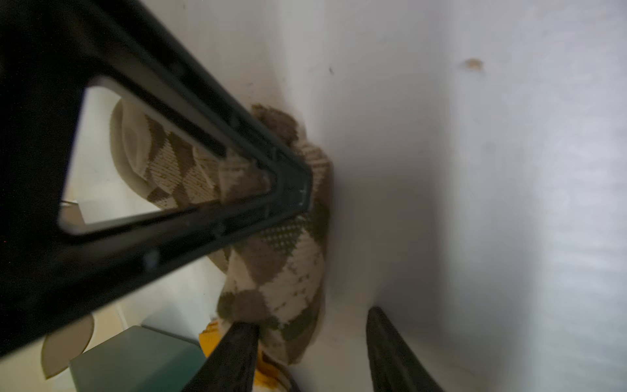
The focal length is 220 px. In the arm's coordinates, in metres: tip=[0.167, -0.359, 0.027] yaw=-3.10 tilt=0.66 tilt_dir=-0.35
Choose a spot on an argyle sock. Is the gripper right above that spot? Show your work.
Argyle sock: at (281, 271)
Going straight down, the gripper lands at: (311, 322)
Offset right in the image ≈ -0.004 m
Offset up in the image ≈ 0.028 m
Image right, in the arm's axes = (cos(yaw), sin(yaw)) = (cos(-3.10), sin(-3.10)) = (-0.999, -0.042)
Image up, in the arm's axes = (-sin(yaw), cos(yaw)) = (0.042, -0.999)
Move = offset right * image right + offset up * image up = -0.004 * (-0.999, -0.042) + 0.028 * (0.042, -0.999) = (0.005, -0.028) m
Target = tip + move = (0.167, -0.359) + (0.005, -0.028) = (0.172, -0.387) m
Distance to move = sqrt(0.005^2 + (-0.028)^2) = 0.028 m
Lined up (within 0.02 m)? 0.028 >= 0.02, so no
